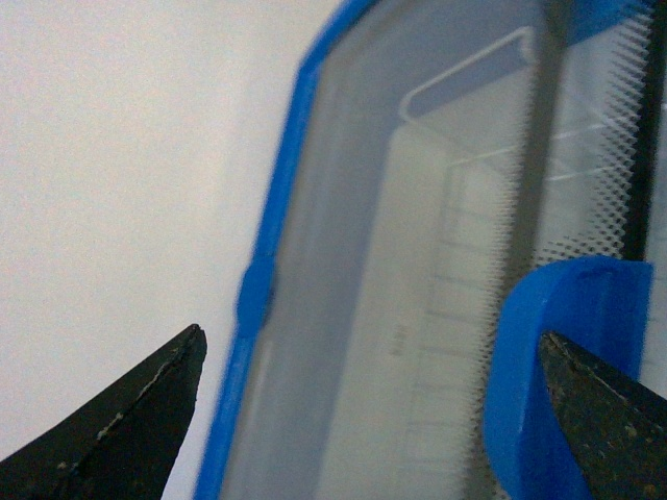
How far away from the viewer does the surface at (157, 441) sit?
about 8 centimeters
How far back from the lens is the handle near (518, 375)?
about 10 centimeters
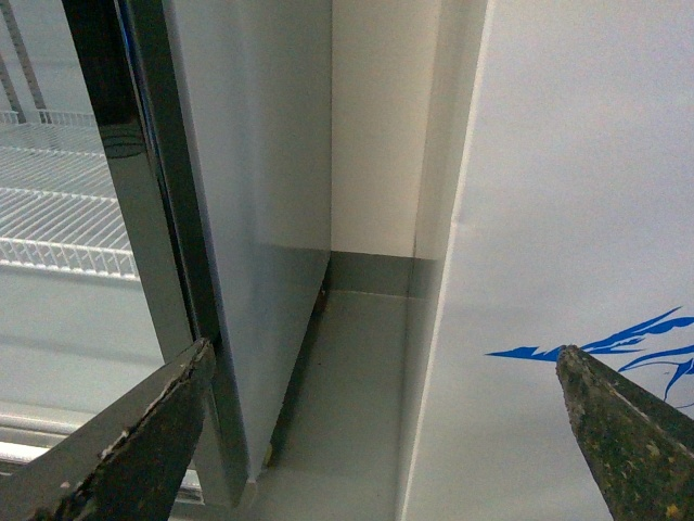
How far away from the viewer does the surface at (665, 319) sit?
about 25 centimeters
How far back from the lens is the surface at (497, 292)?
about 26 centimeters
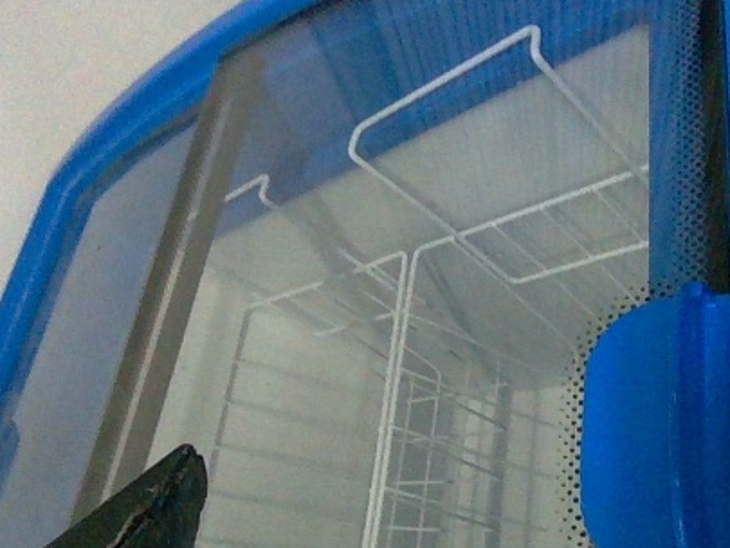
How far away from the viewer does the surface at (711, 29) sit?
about 24 centimeters
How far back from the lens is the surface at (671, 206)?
about 22 centimeters
